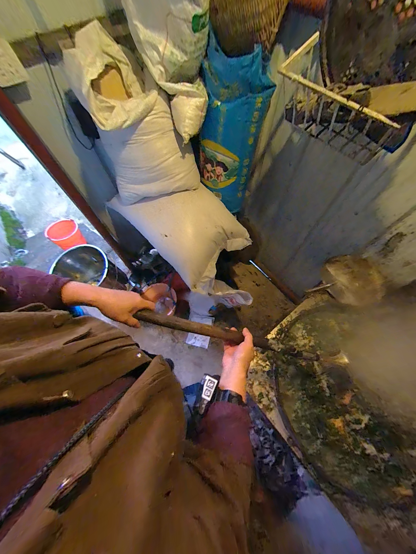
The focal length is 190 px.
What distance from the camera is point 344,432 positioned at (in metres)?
0.557

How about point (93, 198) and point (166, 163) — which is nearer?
point (166, 163)

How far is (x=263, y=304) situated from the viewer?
4.814 feet

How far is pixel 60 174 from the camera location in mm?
934

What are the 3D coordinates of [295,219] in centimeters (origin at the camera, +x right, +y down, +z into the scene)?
(50.1, -33.2, 109.3)

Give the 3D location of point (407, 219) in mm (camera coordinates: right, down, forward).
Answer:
(687, -200, 657)

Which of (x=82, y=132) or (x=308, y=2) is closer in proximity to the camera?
(x=308, y=2)

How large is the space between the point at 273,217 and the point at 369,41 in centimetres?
74.4

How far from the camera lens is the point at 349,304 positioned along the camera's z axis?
2.441 ft

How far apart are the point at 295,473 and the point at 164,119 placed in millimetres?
1748

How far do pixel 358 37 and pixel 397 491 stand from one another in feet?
3.920

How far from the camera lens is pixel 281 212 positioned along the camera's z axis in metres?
1.119

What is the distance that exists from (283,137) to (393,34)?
17.59 inches

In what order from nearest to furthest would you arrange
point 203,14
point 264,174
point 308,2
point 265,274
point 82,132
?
1. point 203,14
2. point 308,2
3. point 82,132
4. point 264,174
5. point 265,274

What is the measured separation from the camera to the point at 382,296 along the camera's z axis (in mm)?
716

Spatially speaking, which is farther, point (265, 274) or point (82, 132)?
point (265, 274)

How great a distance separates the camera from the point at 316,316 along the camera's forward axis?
731 millimetres

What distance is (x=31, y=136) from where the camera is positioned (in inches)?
30.91

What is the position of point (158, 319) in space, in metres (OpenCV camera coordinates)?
(-0.115, 0.099, 0.440)

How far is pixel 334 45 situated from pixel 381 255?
704 millimetres

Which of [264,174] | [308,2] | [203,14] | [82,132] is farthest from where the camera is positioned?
[264,174]

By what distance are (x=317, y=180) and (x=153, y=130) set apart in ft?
2.331

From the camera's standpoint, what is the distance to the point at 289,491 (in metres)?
0.959
